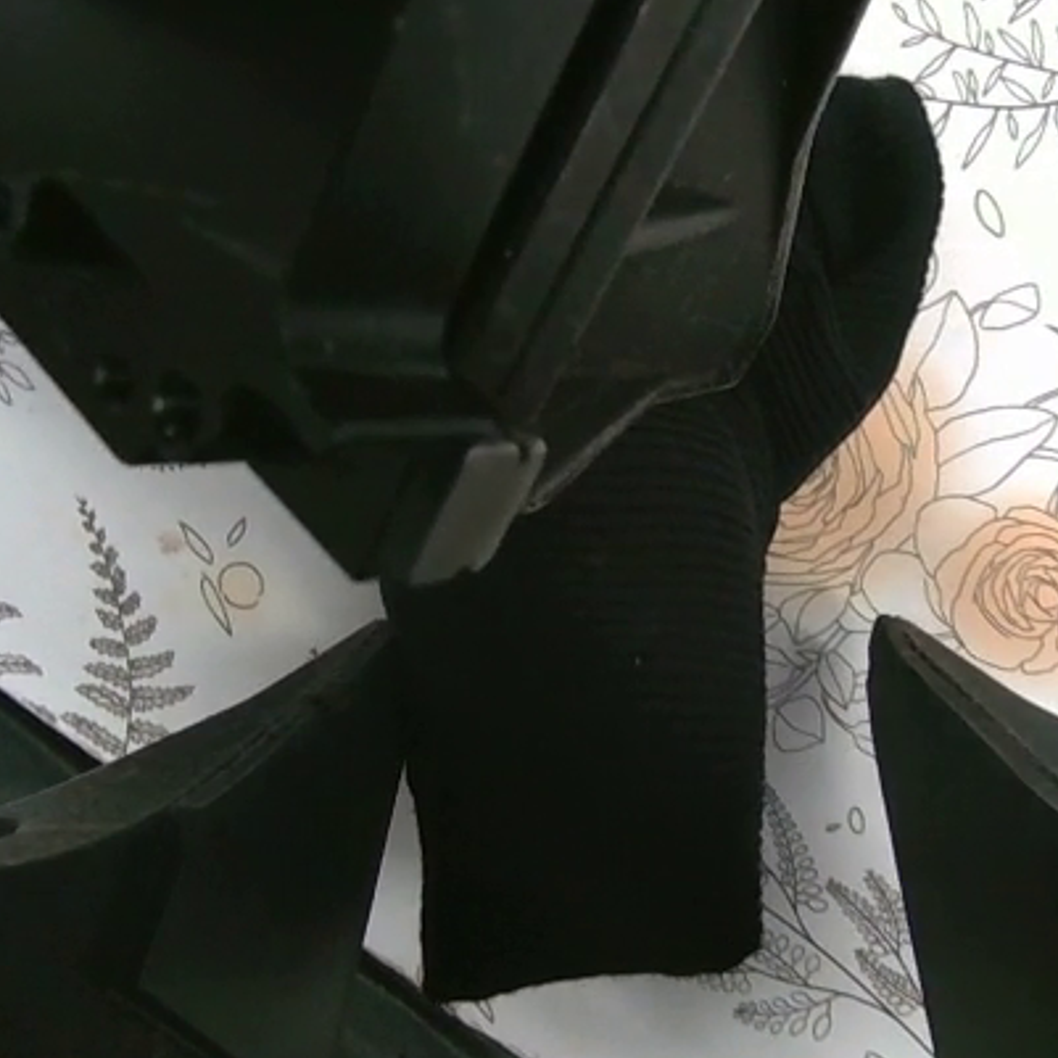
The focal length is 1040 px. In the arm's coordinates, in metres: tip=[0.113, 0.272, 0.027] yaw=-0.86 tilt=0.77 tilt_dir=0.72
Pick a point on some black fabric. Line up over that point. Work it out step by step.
Black fabric: pixel (581, 679)
Where the gripper would land: (640, 646)
Offset right in the image ≈ -0.006 m
Offset up in the image ≈ 0.005 m, after correcting for the viewing angle (in raw pixels, the point is below the landing spot)
Image right, in the arm's axes = (cos(yaw), sin(yaw)) = (cos(-0.86), sin(-0.86)) = (0.652, -0.758)
Image up, in the arm's axes = (-sin(yaw), cos(yaw)) = (0.758, 0.652)
Move = offset right × image right + offset up × image up = -0.006 × (0.652, -0.758) + 0.005 × (0.758, 0.652) = (0.000, 0.008) m
Target = tip + move = (0.113, 0.272) + (0.000, 0.008) = (0.113, 0.280) m
Distance to move = √(0.000² + 0.008²) = 0.008 m
Lined up already (within 0.02 m)? 0.008 < 0.02, so yes
